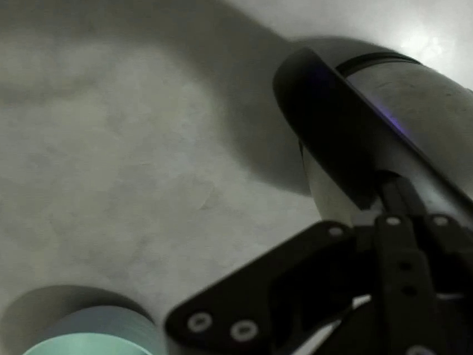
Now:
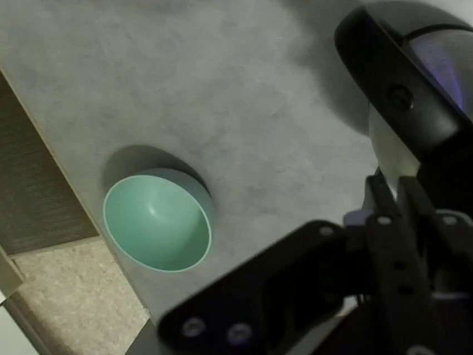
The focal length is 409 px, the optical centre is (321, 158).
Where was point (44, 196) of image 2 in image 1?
out of view
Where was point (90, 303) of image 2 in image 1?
out of view
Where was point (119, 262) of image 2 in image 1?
out of view
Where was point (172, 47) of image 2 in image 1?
[47, 163]
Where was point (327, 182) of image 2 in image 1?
hidden
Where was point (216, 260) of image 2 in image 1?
out of view
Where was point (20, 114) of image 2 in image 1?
out of view
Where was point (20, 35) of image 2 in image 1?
out of view
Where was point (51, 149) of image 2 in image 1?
out of view
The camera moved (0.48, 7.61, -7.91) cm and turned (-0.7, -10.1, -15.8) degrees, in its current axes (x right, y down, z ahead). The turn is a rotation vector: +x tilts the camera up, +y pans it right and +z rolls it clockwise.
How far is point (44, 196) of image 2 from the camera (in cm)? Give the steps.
In image 1: out of view, so can't triangulate
Depth ≈ 165.9 cm
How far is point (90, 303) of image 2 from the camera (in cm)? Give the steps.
In image 1: out of view, so can't triangulate
Depth ≈ 191.5 cm
